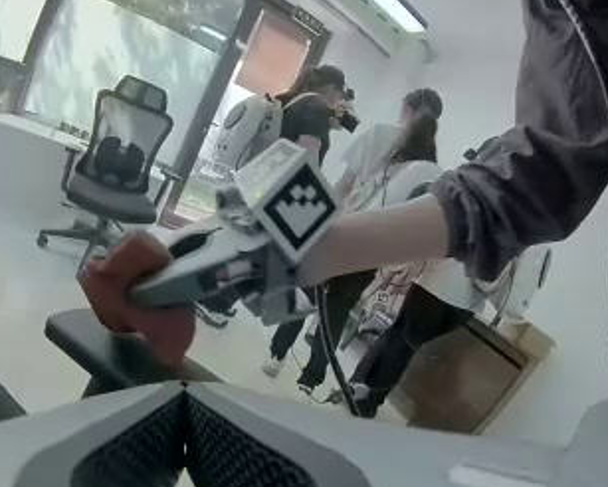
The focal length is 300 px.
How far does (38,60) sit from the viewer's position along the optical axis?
64.77 inches

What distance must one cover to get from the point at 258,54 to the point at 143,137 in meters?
1.769

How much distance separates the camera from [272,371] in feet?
5.057

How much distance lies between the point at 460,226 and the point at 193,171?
9.441ft

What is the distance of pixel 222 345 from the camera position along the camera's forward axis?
1520 millimetres

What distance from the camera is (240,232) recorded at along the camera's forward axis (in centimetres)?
25.1

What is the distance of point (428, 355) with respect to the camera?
1.857 m

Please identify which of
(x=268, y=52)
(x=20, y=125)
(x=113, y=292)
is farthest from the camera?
(x=268, y=52)

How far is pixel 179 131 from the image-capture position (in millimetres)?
2609

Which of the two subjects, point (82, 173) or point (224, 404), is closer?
point (224, 404)

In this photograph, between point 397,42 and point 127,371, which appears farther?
point 397,42

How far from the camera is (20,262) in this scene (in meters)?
1.019

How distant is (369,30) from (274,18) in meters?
0.999

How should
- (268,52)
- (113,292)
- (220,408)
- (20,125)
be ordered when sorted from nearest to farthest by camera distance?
1. (220,408)
2. (113,292)
3. (20,125)
4. (268,52)

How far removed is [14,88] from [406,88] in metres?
3.862

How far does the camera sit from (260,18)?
2.625 m

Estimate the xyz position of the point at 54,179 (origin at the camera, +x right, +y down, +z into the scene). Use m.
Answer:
(-1.598, -0.444, 1.462)

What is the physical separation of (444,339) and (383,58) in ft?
9.785

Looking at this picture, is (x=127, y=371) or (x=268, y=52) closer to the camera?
(x=127, y=371)

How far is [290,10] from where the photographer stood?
2.700 m

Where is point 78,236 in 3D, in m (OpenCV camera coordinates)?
(-1.286, -0.037, 1.387)

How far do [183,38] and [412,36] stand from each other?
2434mm

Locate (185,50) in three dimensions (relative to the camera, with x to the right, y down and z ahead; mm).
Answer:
(-991, -1868, 2380)
